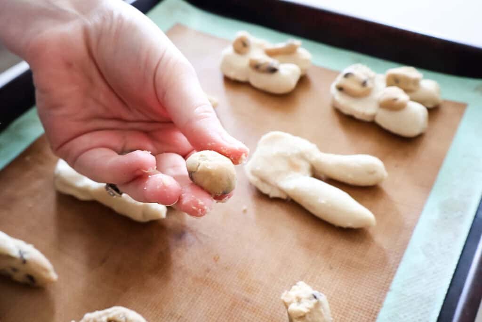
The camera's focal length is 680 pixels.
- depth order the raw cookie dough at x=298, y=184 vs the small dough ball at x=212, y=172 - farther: the raw cookie dough
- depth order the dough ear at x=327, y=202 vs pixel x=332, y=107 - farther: pixel x=332, y=107
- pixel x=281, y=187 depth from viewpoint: 373 millimetres
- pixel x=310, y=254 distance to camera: 352 millimetres
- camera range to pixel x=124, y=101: 358 millimetres
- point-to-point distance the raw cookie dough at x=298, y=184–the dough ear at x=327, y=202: 20 millimetres
